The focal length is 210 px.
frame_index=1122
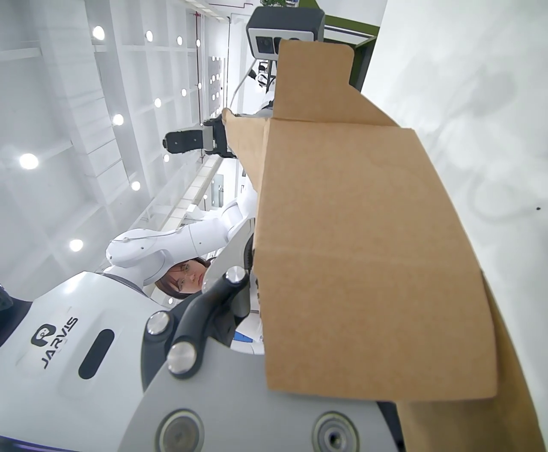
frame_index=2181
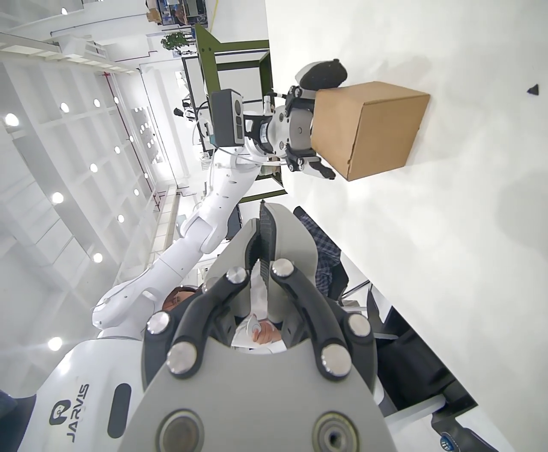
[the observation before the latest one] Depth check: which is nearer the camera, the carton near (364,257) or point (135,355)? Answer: the carton near (364,257)
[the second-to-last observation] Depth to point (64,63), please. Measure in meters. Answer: 2.89 metres
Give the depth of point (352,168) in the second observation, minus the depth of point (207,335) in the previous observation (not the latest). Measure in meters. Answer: 0.14 metres
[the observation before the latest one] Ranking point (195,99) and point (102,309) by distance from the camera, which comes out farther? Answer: point (195,99)
